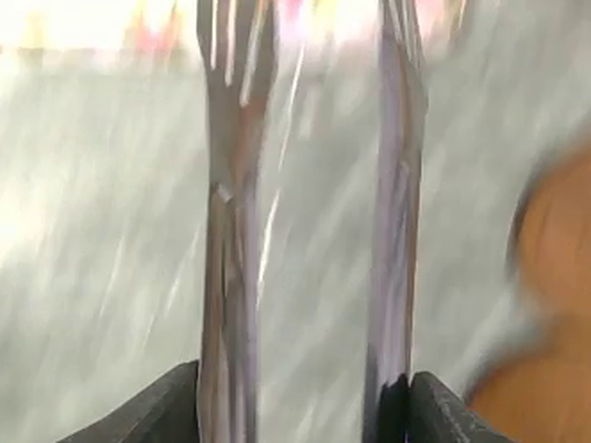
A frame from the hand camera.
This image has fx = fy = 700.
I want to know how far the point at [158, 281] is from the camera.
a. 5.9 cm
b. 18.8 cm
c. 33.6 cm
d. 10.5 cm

c. 33.6 cm

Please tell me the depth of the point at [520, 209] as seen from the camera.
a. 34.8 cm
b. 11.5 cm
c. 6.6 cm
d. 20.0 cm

a. 34.8 cm

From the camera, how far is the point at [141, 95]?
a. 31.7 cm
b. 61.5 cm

a. 31.7 cm

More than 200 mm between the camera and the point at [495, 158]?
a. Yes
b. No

a. Yes

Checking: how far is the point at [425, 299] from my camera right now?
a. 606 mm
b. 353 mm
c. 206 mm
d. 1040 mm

b. 353 mm

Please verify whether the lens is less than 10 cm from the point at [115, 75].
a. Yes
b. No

b. No

